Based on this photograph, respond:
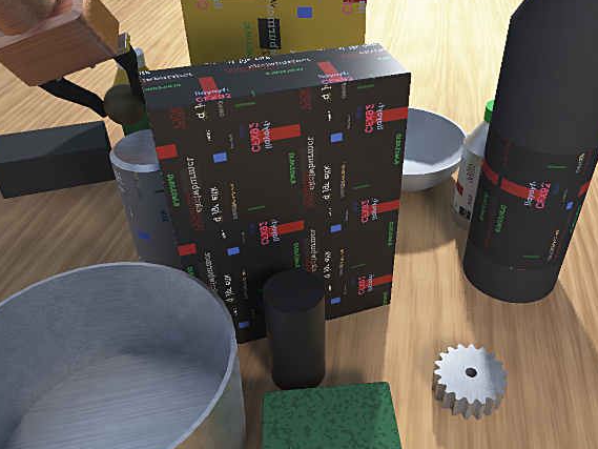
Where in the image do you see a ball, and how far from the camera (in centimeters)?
(123, 105), 56.6 centimeters

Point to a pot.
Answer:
[88,391]

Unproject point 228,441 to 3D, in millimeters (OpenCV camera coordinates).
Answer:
(-43, 133, 359)

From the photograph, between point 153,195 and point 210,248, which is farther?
point 153,195

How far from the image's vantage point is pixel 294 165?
1.276 feet

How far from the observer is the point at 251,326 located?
1.540 feet

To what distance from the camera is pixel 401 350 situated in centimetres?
46.5

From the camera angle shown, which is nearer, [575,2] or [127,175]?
[575,2]

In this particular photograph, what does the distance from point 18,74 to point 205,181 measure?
0.790ft

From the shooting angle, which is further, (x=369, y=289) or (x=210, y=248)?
(x=369, y=289)

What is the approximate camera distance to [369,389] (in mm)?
398

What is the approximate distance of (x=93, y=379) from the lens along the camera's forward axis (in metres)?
0.45

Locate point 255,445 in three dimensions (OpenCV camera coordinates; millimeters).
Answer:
(-30, 154, 407)

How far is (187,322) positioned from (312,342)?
0.320ft

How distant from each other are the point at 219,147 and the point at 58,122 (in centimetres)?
49.9

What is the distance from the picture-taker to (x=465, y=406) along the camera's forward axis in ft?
1.34

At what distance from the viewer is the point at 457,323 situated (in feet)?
1.59

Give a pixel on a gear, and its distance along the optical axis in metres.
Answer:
(469,382), 0.414 metres

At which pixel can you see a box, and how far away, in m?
[52,159], 0.639 m

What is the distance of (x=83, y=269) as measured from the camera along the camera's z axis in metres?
0.42

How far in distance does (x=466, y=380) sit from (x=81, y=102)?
16.75 inches
